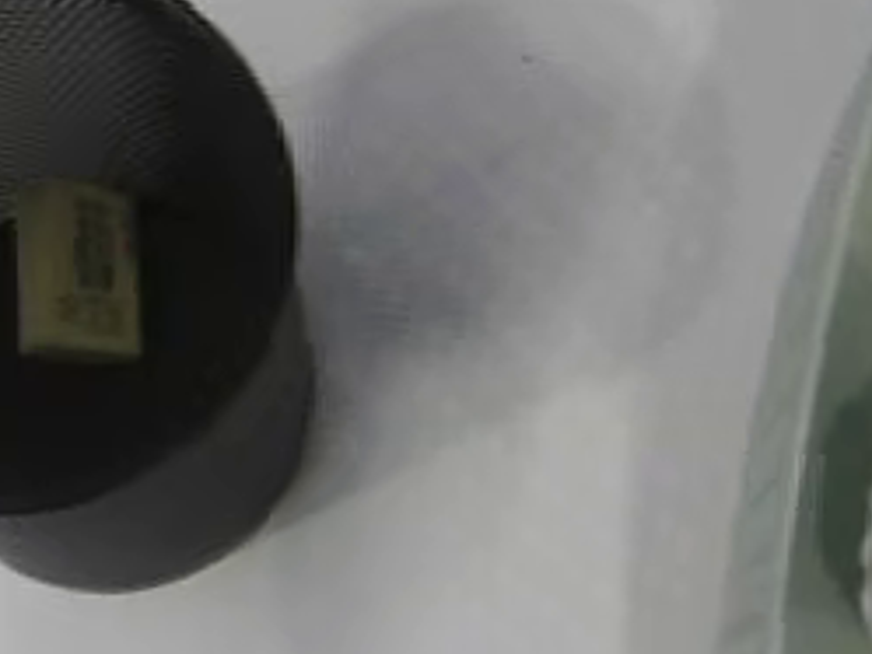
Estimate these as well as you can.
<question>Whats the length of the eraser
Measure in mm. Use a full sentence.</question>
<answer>Based on the photo, the length of the eraser is estimated at 34 millimetres.</answer>
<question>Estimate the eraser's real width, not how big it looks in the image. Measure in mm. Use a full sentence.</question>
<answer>Side to side, the width of the eraser is about 22 millimetres.</answer>
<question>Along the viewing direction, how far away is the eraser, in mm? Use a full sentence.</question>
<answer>The photo places the eraser at a depth of 324 millimetres.</answer>
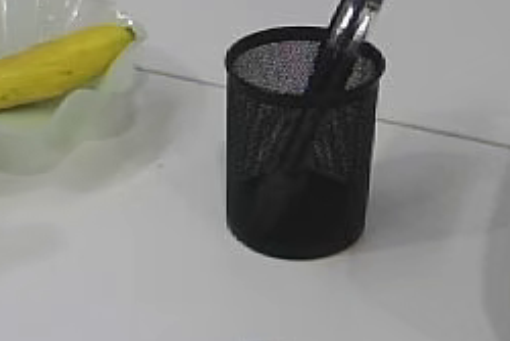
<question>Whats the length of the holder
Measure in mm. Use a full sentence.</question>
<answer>Based on the photo, the length of the holder is estimated at 129 millimetres.</answer>
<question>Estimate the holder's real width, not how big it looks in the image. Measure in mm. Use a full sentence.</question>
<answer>Side to side, the width of the holder is about 75 millimetres.</answer>
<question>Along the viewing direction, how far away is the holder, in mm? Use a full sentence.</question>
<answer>The photo places the holder at a depth of 508 millimetres.</answer>
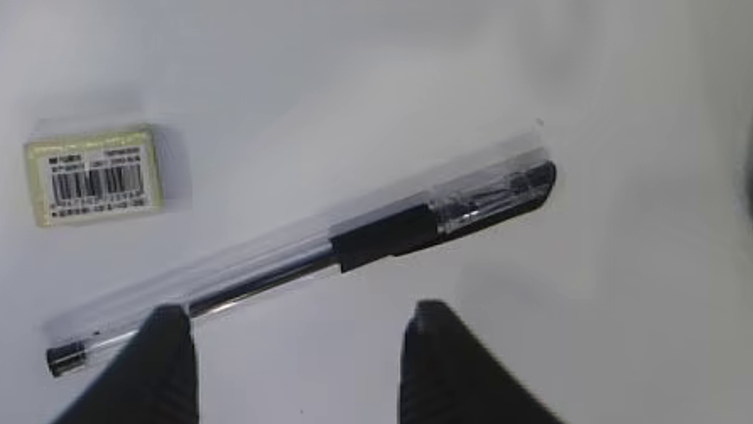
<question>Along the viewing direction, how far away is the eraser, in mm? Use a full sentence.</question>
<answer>The photo places the eraser at a depth of 212 millimetres.</answer>
